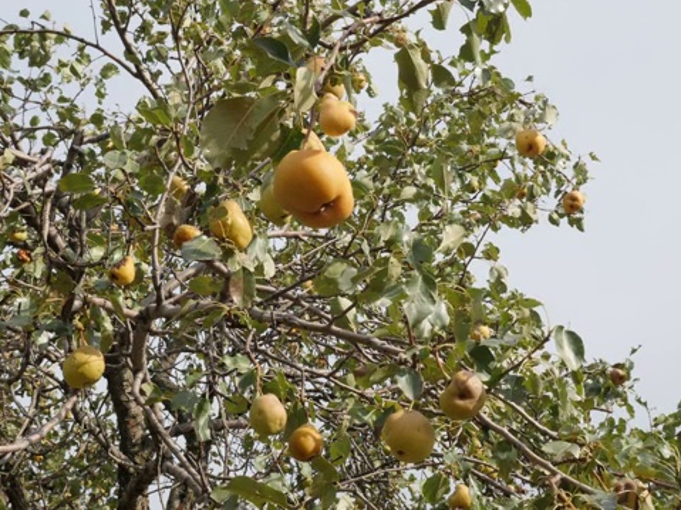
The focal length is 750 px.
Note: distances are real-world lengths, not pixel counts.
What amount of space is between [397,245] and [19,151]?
254cm

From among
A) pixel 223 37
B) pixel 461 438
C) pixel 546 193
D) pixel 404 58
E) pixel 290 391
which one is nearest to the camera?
pixel 404 58

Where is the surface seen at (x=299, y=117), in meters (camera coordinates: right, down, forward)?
(-0.08, -0.28, 1.56)

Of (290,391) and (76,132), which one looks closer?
(290,391)

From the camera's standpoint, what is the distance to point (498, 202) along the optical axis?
421 cm

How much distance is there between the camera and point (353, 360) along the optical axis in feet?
11.4

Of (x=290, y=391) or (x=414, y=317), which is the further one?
(x=290, y=391)

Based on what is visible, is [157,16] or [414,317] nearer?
[414,317]

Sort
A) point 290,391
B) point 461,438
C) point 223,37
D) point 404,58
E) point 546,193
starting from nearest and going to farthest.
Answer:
point 404,58 < point 290,391 < point 461,438 < point 223,37 < point 546,193

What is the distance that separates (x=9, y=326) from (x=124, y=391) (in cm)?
232

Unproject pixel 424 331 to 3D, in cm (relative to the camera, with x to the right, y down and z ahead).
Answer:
(22, 20, 198)

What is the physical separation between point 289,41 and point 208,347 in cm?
209

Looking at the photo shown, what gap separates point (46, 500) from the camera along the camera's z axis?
5.64 meters

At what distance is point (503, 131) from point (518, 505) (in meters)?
2.45

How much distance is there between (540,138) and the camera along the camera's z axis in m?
4.45

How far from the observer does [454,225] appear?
2.38 meters

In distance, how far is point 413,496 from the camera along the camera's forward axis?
5.17 metres

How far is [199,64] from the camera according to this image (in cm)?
417

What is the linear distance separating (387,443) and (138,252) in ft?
5.52

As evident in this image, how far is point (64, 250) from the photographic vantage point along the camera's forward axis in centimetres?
296

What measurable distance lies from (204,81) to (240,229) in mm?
1973

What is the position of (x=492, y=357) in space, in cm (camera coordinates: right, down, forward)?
(41, 28, 203)

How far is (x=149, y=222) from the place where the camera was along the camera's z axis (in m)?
2.99
